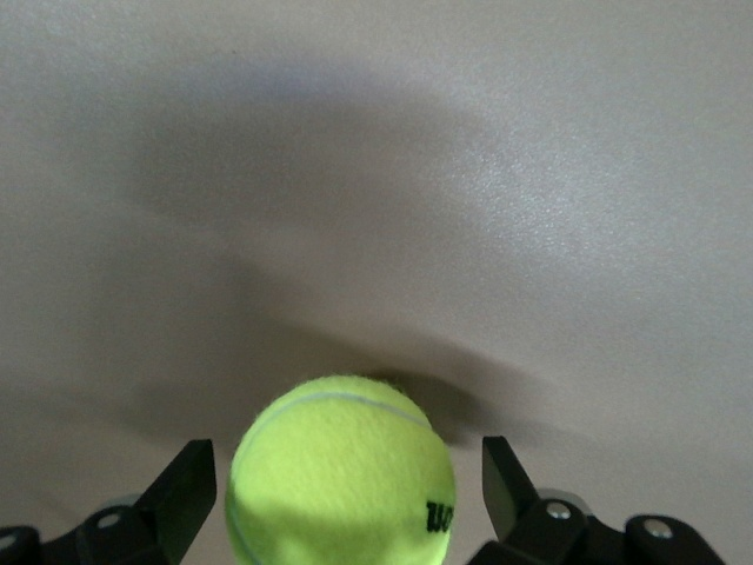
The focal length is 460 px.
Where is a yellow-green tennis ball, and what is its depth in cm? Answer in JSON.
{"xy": [344, 479], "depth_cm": 11.2}
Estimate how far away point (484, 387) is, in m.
0.159
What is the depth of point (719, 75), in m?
0.130
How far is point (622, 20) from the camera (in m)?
0.128
